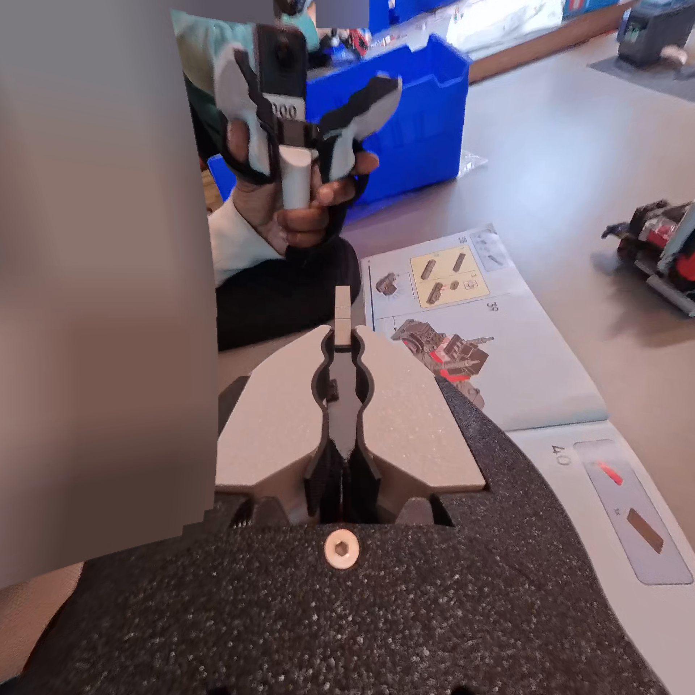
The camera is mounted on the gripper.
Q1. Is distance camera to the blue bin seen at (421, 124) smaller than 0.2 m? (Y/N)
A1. N

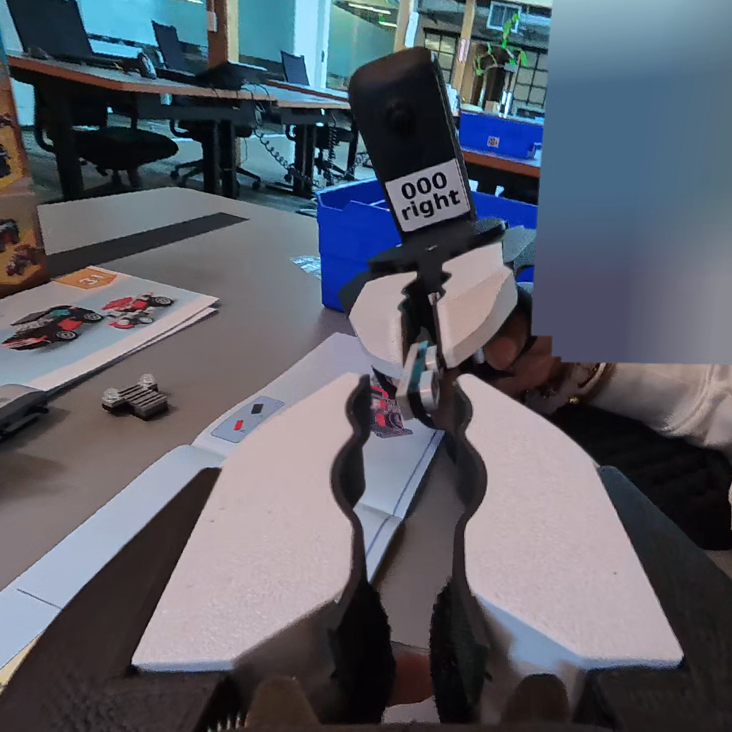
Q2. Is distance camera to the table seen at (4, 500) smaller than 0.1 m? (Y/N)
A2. N

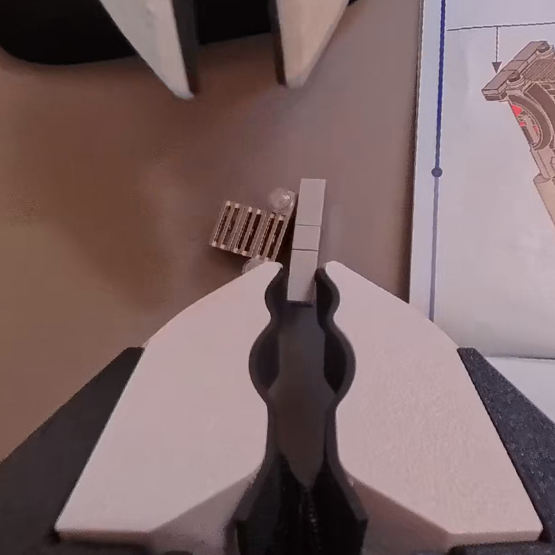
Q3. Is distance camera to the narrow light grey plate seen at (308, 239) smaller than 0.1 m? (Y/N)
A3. N

